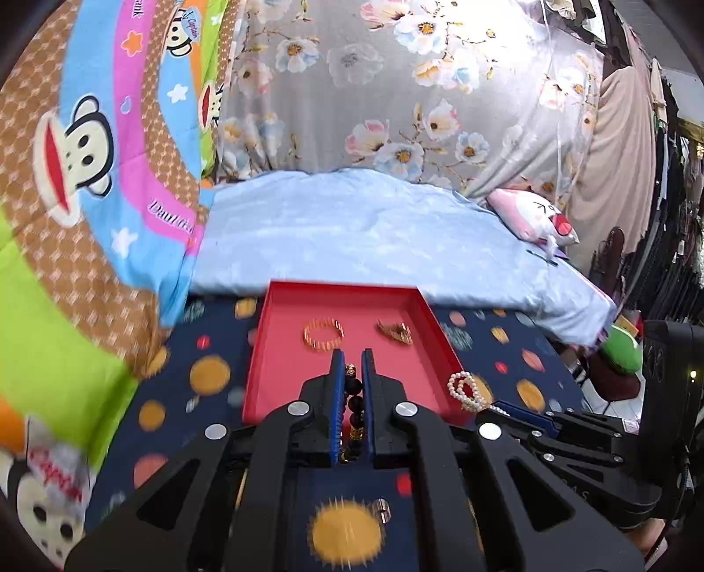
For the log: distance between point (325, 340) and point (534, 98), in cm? ~136.4 centimetres
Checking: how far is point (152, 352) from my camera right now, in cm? About 29.1 centimetres.
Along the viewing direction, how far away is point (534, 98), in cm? It's roughly 80.6 centimetres from the lens.
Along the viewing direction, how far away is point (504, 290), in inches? The camera is 20.6 inches from point (504, 290).
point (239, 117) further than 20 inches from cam yes
